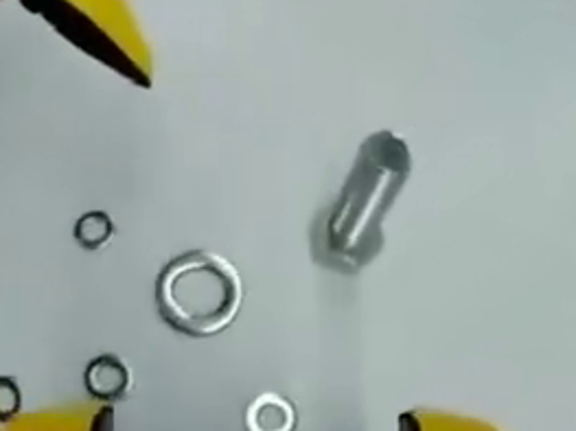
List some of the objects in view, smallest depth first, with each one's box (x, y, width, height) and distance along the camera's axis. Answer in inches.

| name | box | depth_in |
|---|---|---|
| metal washer | [83, 352, 51, 51] | 6.8 |
| silver metal bolt | [315, 131, 97, 138] | 7.1 |
| metal washer | [155, 249, 88, 88] | 7.7 |
| metal washer | [72, 210, 44, 39] | 7.9 |

